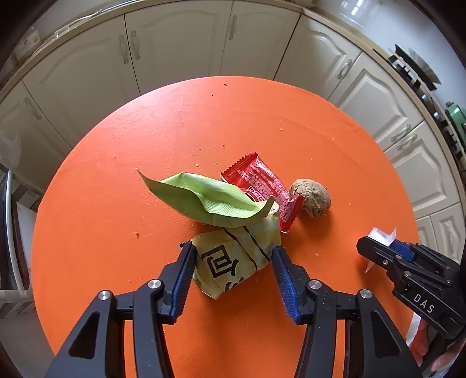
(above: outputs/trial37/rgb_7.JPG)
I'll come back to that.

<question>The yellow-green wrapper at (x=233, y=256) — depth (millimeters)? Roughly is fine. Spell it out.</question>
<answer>one hundred fifteen millimetres</answer>
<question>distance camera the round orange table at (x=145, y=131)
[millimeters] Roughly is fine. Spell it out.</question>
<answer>one hundred seventy-five millimetres</answer>
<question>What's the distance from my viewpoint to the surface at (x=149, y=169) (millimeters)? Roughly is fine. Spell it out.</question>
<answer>one hundred sixty-four millimetres</answer>
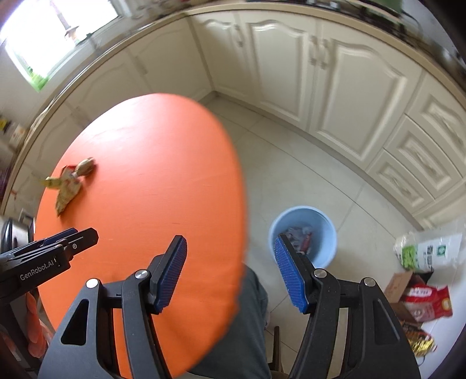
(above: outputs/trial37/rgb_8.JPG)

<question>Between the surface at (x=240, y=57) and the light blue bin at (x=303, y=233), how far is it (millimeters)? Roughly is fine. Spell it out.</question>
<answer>nine hundred forty-nine millimetres</answer>
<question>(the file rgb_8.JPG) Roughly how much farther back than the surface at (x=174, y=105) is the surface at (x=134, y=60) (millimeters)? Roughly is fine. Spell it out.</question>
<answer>four hundred twenty-nine millimetres</answer>
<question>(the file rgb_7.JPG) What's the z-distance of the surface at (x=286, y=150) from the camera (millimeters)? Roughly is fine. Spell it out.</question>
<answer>one hundred ninety-seven millimetres</answer>
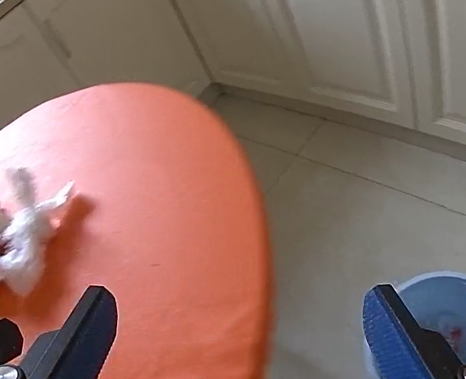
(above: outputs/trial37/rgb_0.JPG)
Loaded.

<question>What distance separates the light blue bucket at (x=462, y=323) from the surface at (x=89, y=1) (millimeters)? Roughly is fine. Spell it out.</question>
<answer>one thousand two hundred twenty-seven millimetres</answer>
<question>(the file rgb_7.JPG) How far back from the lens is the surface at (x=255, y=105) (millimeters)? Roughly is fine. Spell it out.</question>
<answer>two hundred twelve millimetres</answer>
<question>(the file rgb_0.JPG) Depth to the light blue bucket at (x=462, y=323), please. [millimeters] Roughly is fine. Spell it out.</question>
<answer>six hundred forty-nine millimetres</answer>
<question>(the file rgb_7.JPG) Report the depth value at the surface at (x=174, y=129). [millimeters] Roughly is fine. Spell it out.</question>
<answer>one hundred eighty-one millimetres</answer>
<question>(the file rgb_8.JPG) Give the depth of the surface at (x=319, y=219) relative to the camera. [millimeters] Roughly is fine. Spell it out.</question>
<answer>five hundred ninety-two millimetres</answer>
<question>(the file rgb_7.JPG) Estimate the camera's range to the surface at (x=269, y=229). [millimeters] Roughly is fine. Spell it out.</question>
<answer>one hundred twenty-one millimetres</answer>
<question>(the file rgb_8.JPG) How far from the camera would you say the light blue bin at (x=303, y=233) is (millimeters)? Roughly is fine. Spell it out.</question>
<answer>seven hundred five millimetres</answer>
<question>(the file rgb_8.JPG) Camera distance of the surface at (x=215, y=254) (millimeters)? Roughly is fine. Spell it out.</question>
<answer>one hundred fifty-nine millimetres</answer>
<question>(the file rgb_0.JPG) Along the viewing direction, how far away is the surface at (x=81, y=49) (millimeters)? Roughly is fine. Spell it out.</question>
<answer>one thousand one hundred fourteen millimetres</answer>
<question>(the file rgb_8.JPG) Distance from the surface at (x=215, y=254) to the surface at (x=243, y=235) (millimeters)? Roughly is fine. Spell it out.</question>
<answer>thirty-two millimetres</answer>
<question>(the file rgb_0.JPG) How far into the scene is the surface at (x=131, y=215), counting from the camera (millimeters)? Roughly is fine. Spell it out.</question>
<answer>two hundred ninety-five millimetres</answer>
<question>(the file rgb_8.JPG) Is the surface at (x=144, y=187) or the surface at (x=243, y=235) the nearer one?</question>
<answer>the surface at (x=243, y=235)</answer>
